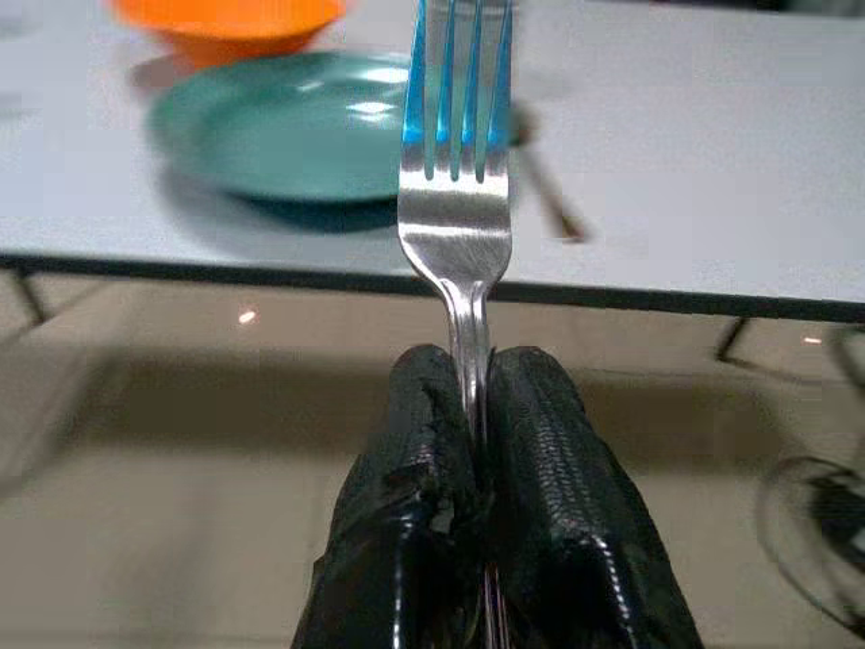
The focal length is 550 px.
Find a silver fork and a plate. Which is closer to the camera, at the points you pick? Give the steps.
Silver fork: pixel (452, 208), depth ≈ 12.0 cm
Plate: pixel (302, 127), depth ≈ 38.0 cm
Depths: 12.0 < 38.0
Closer: silver fork
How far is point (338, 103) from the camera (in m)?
0.405
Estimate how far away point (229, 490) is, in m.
0.918
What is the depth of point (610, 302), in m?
0.283
